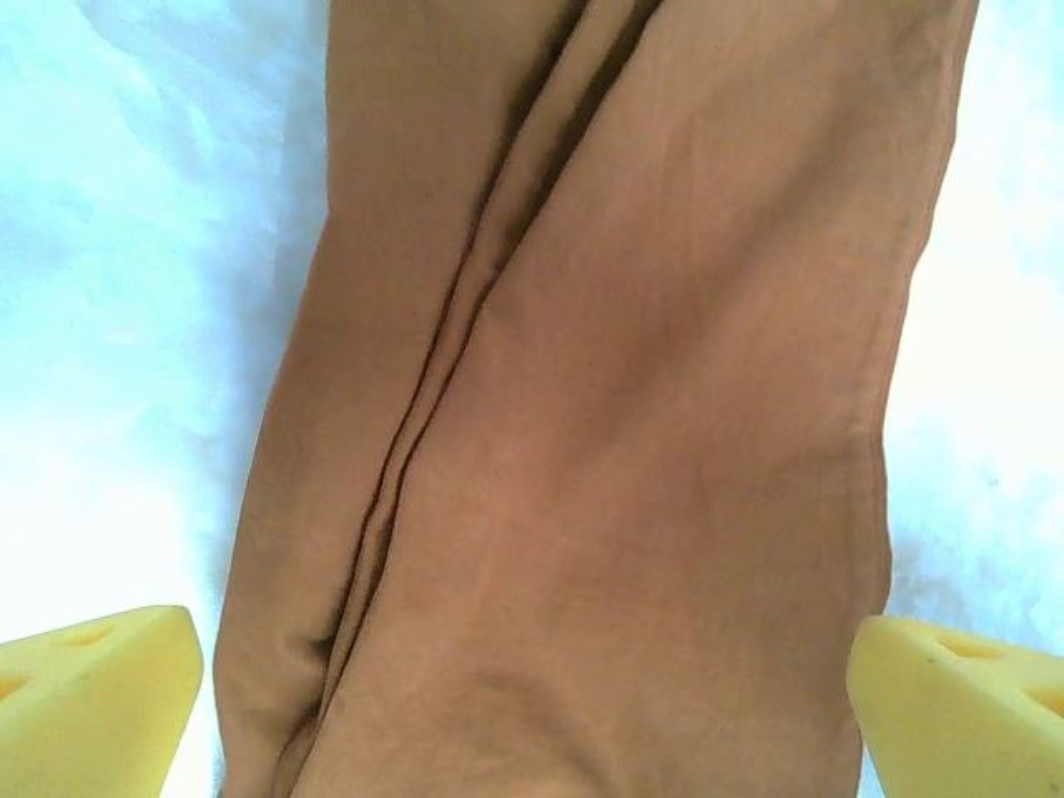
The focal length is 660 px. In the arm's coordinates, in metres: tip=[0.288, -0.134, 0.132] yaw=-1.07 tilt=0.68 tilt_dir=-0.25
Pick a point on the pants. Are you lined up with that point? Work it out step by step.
Pants: pixel (632, 416)
Where the gripper would land, going straight down: (359, 540)
Error right in the picture ≈ 0.103 m
Error up in the picture ≈ 0.034 m
Picture right, in the arm's axes = (cos(yaw), sin(yaw)) = (cos(-1.07), sin(-1.07)) = (0.480, -0.877)
Picture up, in the arm's axes = (-sin(yaw), cos(yaw)) = (0.877, 0.480)
Move = error right * picture right + error up * picture up = 0.103 * (0.480, -0.877) + 0.034 * (0.877, 0.480) = (0.079, -0.074) m
New position = tip + move = (0.288, -0.134) + (0.079, -0.074) = (0.367, -0.208) m
Distance to move = sqrt(0.079^2 + (-0.074)^2) = 0.108 m
Lined up (within 0.02 m)? 0.108 >= 0.02, so no
